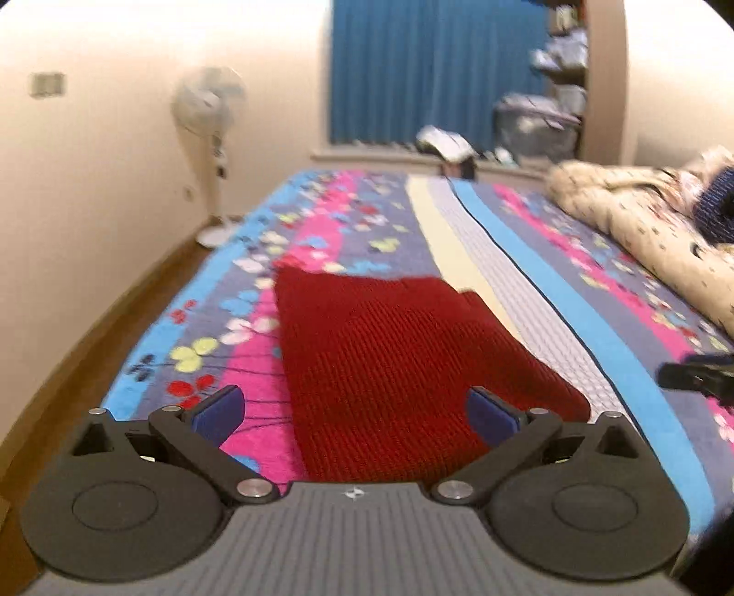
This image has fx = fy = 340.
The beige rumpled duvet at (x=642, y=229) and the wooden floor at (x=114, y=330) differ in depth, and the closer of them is the beige rumpled duvet.
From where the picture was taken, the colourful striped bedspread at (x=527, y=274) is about 0.7 m away.
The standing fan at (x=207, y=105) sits 1.6 m from the camera.
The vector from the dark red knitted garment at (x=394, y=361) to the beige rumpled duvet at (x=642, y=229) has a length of 1.1 m.
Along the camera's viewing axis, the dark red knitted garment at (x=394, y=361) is 0.3 m out.
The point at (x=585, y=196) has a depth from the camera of 1.1 m.
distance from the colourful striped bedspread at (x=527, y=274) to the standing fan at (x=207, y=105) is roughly 1.8 m
